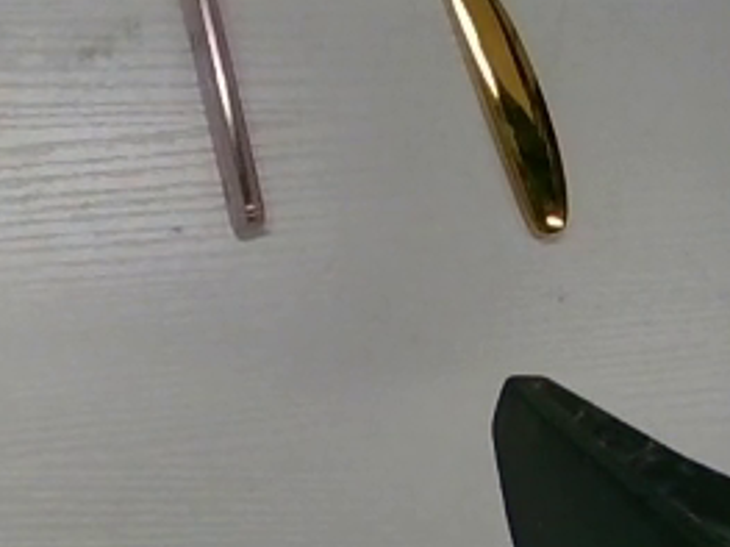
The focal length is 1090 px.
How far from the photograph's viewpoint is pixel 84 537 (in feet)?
0.95

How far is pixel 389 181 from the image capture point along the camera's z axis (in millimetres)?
320

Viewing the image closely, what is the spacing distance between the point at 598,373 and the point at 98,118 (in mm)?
161

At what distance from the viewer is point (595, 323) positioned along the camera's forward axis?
1.053 feet

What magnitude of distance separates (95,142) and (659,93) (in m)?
0.17

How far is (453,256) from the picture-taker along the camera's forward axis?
0.32 meters

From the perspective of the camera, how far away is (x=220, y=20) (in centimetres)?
32.0

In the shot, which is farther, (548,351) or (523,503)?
(548,351)

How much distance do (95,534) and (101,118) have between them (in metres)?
0.12

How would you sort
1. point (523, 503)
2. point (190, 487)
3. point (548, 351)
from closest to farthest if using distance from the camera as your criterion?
point (523, 503) → point (190, 487) → point (548, 351)

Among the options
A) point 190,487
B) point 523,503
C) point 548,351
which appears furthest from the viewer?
point 548,351

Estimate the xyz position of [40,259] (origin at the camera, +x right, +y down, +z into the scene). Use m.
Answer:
(-0.093, -0.004, 0.302)

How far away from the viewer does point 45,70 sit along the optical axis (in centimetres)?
31.2

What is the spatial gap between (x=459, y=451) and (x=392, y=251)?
5.9cm

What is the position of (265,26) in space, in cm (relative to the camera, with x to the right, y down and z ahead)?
(-3.0, -7.4, 32.3)

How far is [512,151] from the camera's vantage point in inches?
12.75

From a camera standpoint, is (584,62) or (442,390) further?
(584,62)

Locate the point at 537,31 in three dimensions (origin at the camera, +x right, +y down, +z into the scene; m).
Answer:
(0.051, -0.073, 0.334)

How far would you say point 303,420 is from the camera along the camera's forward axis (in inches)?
11.99

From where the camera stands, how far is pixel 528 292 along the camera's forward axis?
0.32 meters

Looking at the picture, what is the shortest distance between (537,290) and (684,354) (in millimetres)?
45

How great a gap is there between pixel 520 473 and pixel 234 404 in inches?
6.61
